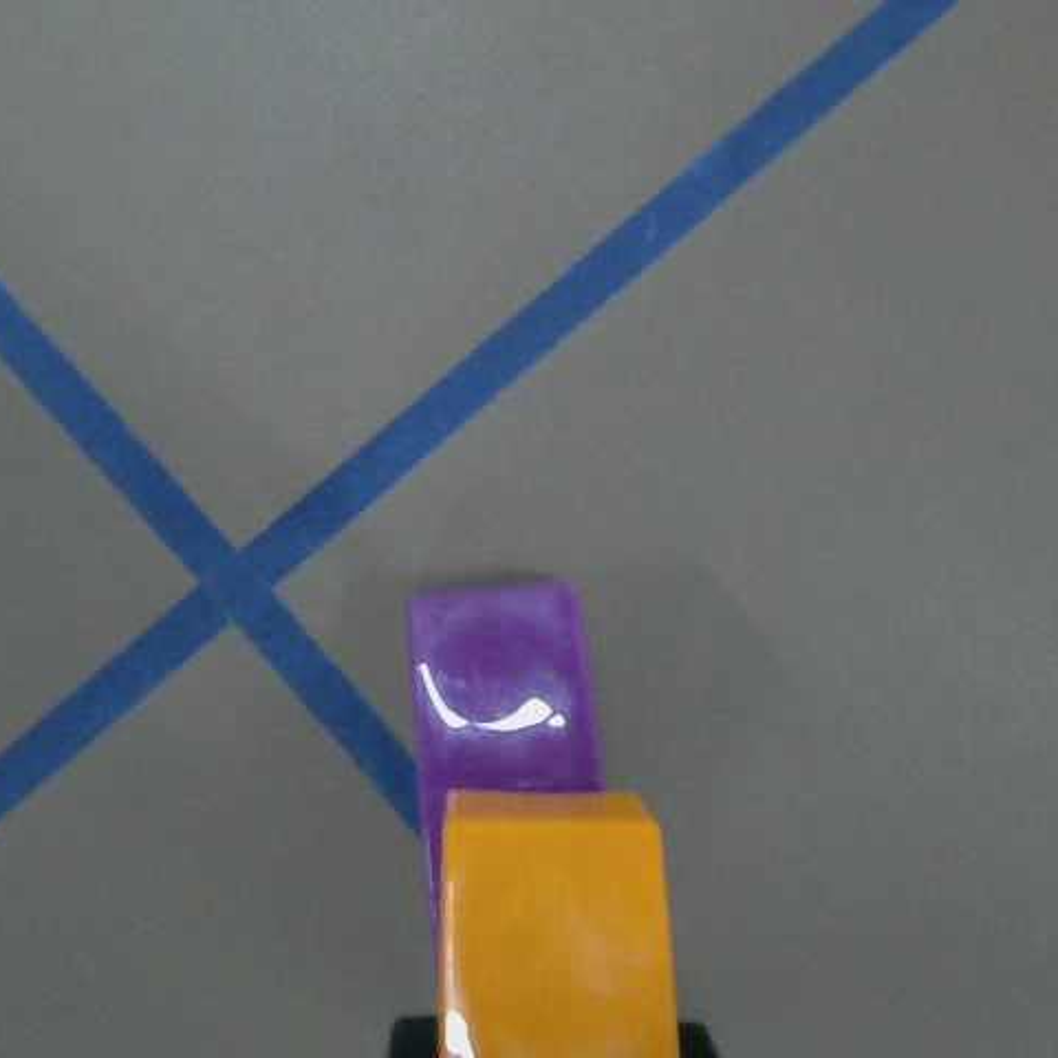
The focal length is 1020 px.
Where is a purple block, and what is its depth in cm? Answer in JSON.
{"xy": [501, 684], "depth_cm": 18.8}
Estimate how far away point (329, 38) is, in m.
0.203
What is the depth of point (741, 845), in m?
0.202
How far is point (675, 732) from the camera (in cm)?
20.2
